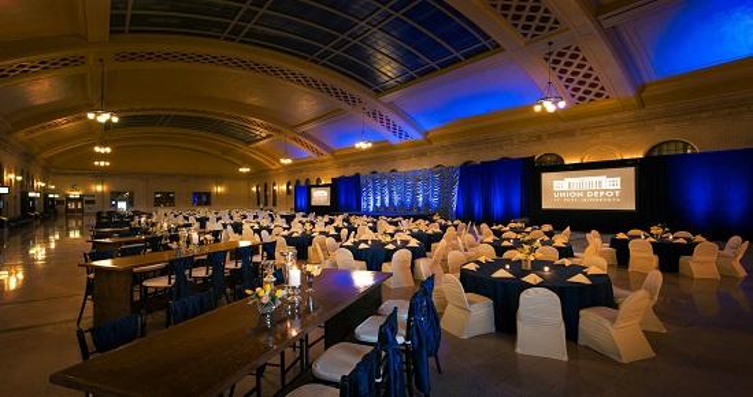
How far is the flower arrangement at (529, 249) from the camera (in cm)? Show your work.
Edge pixels: (519, 258), (539, 240)
Actual size ≈ 36.9 cm
Size in pixels = √((539 - 519)² + (258 - 240)²) = 27 px
Focal length ≈ 390 px
Depth = focal length × actual size / size in pixels = 390 × 36.9 / 27 = 533.0 cm
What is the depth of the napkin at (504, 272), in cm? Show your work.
Edge pixels: (491, 276), (514, 276)
Actual size ≈ 29.1 cm
Size in pixels = 514 - 491 = 23 px
Depth = focal length × actual size / size in pixels = 390 × 29.1 / 23 = 493.4 cm
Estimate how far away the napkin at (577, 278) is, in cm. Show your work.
Edge pixels: (567, 279), (591, 283)
Actual size ≈ 28.5 cm
Size in pixels = √((591 - 567)² + (283 - 279)²) = 24 px
Depth = focal length × actual size / size in pixels = 390 × 28.5 / 24 = 463.1 cm
